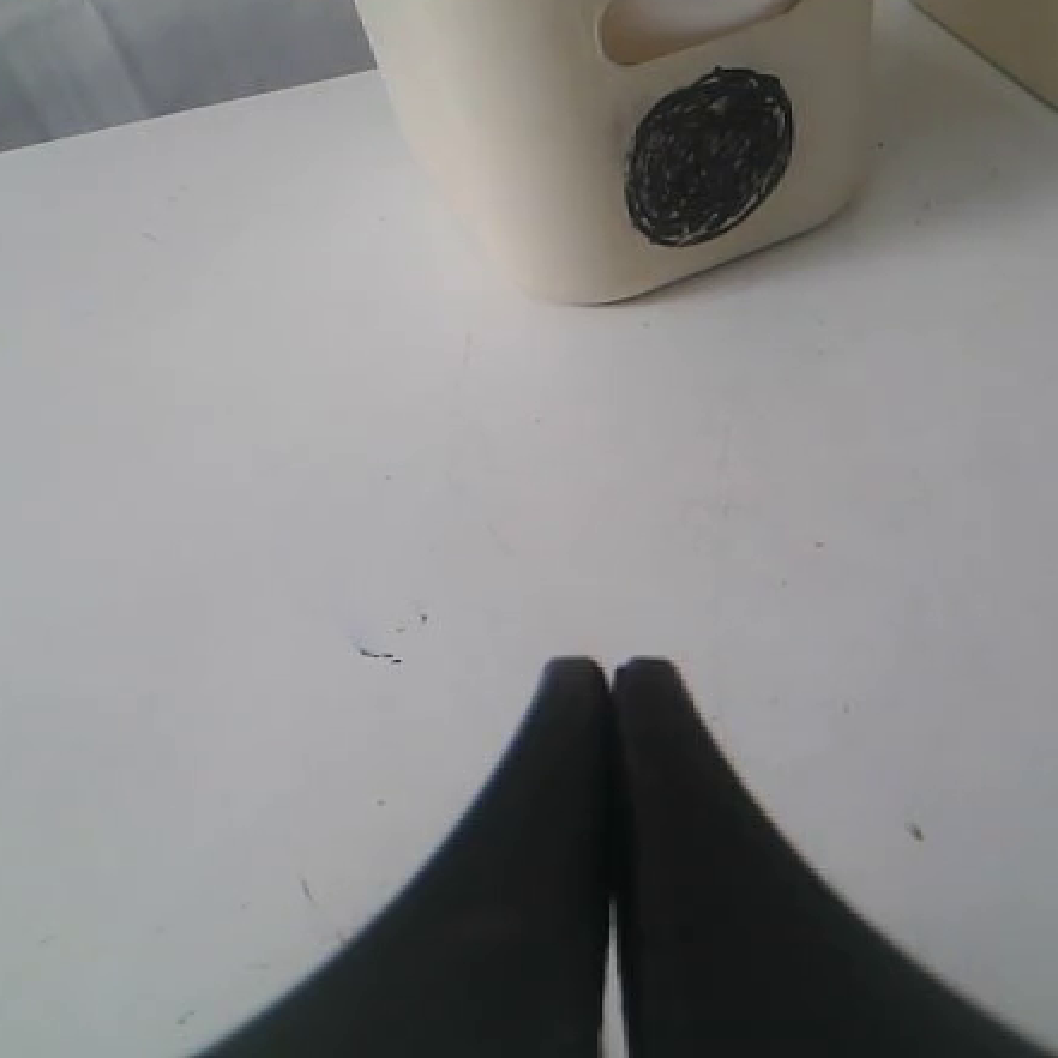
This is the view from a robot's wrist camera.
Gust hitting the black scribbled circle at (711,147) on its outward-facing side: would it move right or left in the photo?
Left.
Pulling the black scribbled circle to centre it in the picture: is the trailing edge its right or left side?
Right.
